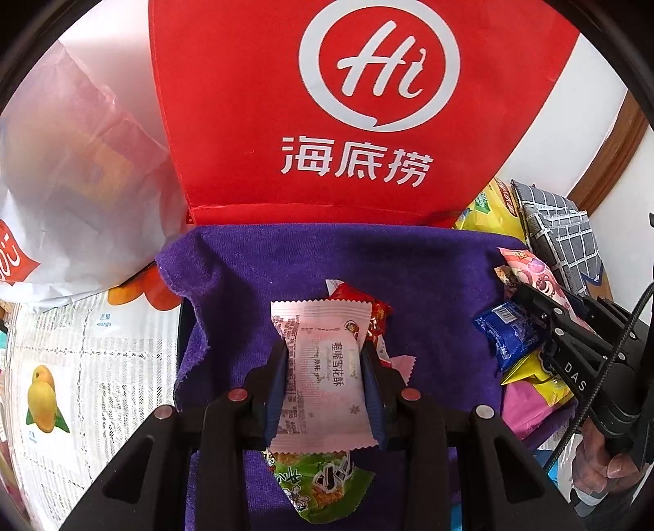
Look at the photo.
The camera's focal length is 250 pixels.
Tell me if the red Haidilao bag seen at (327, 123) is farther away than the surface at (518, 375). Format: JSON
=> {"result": false}
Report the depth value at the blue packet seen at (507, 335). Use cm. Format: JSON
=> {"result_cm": 15.9}
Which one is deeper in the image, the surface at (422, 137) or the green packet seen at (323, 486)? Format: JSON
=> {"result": "surface at (422, 137)"}
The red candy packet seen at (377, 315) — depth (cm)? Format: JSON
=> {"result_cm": 15.1}
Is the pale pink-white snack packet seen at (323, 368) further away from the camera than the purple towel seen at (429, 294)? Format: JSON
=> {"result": false}
